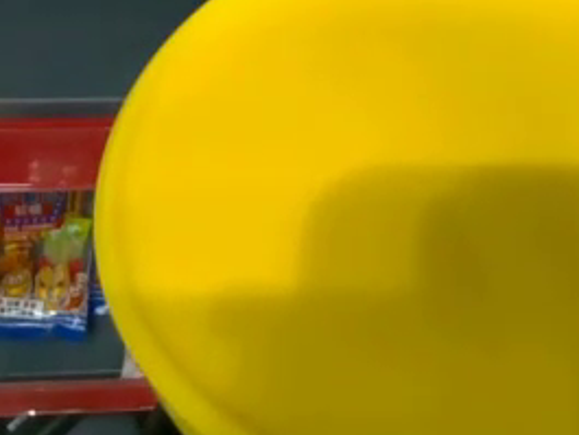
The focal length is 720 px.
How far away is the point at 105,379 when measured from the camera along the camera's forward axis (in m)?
0.745

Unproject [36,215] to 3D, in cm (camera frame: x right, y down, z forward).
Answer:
(-26.7, 0.1, 80.6)

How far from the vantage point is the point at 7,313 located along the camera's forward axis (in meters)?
0.755

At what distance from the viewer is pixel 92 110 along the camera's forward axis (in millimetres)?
392

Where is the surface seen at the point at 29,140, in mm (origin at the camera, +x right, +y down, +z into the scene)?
(-132, -38, 394)

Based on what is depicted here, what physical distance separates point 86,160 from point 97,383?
0.409m

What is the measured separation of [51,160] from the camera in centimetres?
40.0

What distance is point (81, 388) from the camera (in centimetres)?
74.9

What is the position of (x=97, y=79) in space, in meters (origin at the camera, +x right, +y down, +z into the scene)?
(-0.099, -0.071, 0.400)

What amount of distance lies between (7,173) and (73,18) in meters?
0.095

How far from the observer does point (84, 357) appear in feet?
2.474

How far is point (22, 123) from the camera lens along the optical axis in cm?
39.3

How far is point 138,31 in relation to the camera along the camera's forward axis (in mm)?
418

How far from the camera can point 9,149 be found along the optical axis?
0.398 m
